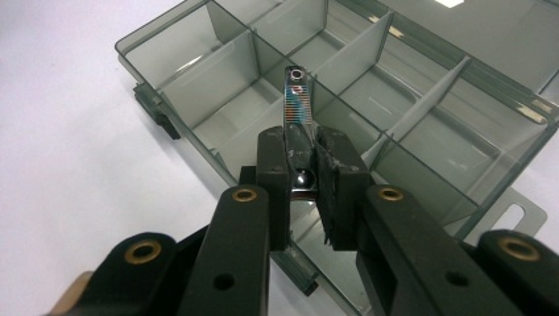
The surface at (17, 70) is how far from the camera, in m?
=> about 0.221 meters
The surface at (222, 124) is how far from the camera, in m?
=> about 0.186 meters
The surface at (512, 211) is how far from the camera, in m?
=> about 0.150 meters
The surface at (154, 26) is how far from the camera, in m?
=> about 0.172 meters
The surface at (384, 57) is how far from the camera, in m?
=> about 0.195 meters
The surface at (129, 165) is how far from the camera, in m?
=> about 0.179 meters
